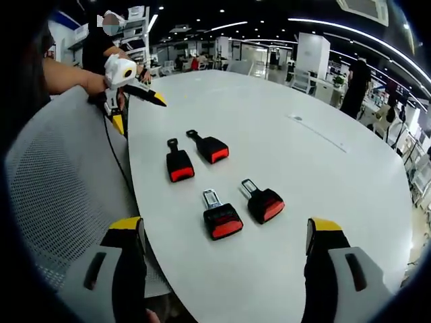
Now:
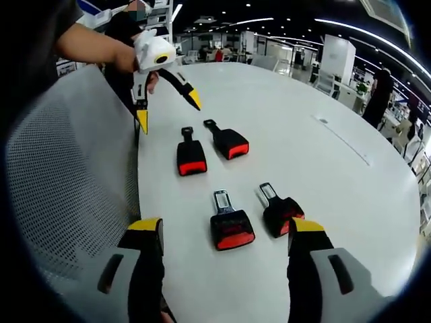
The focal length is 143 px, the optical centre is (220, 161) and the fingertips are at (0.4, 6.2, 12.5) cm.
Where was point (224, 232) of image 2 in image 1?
[216, 222]
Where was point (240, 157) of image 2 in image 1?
[222, 160]
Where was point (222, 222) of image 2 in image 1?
[214, 215]
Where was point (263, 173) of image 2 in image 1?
[244, 171]
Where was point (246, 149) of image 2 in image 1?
[226, 152]
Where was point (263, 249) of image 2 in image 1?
[251, 234]
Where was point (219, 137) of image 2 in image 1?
[201, 145]
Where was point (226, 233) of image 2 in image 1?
[217, 222]
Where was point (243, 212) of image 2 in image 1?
[230, 205]
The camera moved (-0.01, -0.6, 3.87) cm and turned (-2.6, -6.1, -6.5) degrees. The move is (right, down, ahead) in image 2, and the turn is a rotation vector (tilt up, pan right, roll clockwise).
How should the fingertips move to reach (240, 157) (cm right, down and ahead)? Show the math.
Match in image 1: (222, 160)
Lens distortion: small
Corrected for the turn = (222, 160) rotated by (2.6, 6.1, 6.5) degrees = (238, 155)
Disparity in x = 238 - 240 = -2 px, too small to triangulate
Estimated depth ≈ 28.7 cm
Right of the camera = (x - centre x) * depth / focal length = (240 - 220) * 28.7 / 143 = 4.0 cm
Down from the camera = (y - centre y) * depth / focal length = (157 - 161) * 28.7 / 143 = -0.8 cm
Offset = (right, down, depth) - fingertips = (4.0, -0.8, 28.7) - (0.4, 6.2, 12.5) = (3.6, -7.0, 16.2) cm
Between the fingers? no
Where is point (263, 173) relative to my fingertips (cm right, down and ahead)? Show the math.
Match in image 1: (244, 171)
Lens distortion: small
Corrected for the turn = (244, 171) rotated by (2.6, 6.1, 6.5) degrees = (259, 168)
Disparity in y = 168 - 173 = -5 px, too small to triangulate
Estimated depth ≈ 25.7 cm
Right of the camera ≈ 8.1 cm
Down from the camera ≈ 2.2 cm
Offset = (right, down, depth) - fingertips = (8.1, 2.2, 25.7) - (0.4, 6.2, 12.5) = (7.7, -4.0, 13.2) cm
Between the fingers? no
